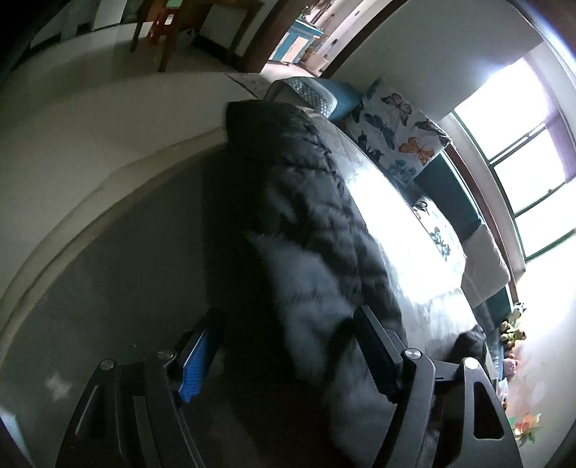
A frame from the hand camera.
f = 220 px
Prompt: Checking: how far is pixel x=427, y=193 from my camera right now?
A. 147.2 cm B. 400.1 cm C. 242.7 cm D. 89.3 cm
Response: A

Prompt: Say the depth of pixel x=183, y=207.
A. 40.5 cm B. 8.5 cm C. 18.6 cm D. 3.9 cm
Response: C

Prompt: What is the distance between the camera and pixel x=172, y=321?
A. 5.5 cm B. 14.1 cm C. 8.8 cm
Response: B

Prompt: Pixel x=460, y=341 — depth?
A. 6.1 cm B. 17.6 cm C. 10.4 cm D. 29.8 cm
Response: D

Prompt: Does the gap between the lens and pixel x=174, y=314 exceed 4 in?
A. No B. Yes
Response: B

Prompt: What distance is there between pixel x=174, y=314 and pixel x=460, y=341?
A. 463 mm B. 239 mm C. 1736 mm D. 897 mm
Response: A

